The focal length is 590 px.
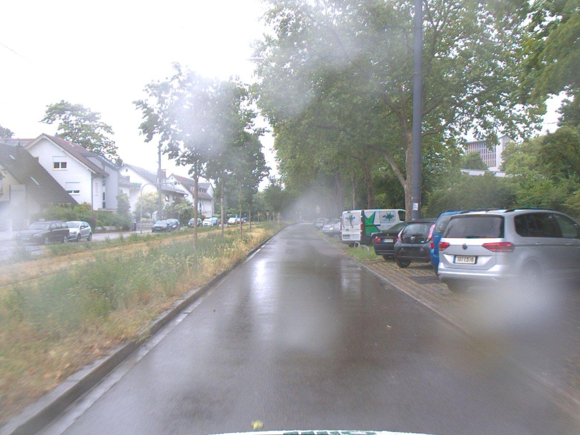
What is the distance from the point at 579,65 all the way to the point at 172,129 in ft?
35.7

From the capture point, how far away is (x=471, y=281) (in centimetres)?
1104

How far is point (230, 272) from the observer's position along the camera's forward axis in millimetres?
15940

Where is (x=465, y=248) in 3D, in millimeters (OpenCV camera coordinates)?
(3349, 553, 11086)

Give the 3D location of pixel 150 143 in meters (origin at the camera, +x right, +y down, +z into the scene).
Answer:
(-4.15, -2.11, 17.55)

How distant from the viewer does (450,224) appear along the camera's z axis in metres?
11.2

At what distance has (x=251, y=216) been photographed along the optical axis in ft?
127

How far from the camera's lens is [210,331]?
26.1 ft

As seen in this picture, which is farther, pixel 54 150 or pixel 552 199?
pixel 54 150

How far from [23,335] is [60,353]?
1022 millimetres

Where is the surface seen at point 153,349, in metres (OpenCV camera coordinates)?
(-1.58, 1.46, 6.84)

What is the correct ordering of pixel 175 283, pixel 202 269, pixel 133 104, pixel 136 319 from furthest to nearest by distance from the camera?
pixel 133 104, pixel 202 269, pixel 175 283, pixel 136 319

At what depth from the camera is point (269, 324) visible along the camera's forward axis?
27.3 ft

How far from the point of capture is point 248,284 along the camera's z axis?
45.7 feet

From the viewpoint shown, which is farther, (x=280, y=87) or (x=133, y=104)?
(x=280, y=87)

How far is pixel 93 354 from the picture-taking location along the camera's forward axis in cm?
619

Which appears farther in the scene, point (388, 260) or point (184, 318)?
point (388, 260)

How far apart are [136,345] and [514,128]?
23562mm

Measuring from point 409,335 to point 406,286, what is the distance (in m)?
5.39

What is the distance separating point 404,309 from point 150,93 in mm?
11300

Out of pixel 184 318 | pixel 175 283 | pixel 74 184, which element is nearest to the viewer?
pixel 184 318

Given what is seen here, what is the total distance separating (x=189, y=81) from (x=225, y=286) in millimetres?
6182

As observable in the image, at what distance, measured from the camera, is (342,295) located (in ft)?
37.8
